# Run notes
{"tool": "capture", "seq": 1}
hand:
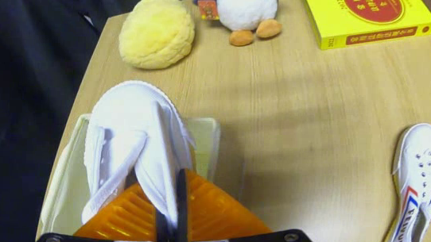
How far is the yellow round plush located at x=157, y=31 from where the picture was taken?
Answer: The depth is 16.5 in.
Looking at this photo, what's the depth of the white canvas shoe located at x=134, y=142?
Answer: Roughly 5.4 in from the viewpoint.
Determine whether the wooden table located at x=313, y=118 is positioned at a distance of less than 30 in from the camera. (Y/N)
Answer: Y
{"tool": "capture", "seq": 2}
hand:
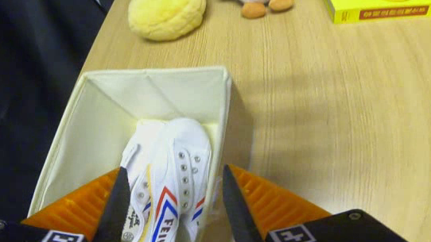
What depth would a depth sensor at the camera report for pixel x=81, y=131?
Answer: 11.2 in.
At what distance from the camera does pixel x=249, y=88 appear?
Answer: 16.0 in, roughly.
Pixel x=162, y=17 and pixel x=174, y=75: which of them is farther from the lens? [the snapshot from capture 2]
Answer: Pixel x=162, y=17, it's more distant.
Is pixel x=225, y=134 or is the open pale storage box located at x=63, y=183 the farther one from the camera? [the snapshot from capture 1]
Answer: That's pixel x=225, y=134.
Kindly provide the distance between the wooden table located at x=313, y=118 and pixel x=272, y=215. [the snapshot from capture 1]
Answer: Around 6.9 in.
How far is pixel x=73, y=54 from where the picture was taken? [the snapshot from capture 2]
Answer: Its depth is about 32.4 in.
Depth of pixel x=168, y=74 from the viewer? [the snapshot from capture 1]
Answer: Depth: 19.7 in.
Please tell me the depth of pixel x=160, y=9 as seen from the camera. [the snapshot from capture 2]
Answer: Looks like 15.8 in.
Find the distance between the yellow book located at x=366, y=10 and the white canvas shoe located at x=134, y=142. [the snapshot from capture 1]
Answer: Around 19.0 in.
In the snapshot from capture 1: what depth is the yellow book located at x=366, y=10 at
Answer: Maybe 15.5 in.
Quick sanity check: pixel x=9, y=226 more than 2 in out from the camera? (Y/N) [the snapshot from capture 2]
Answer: Y
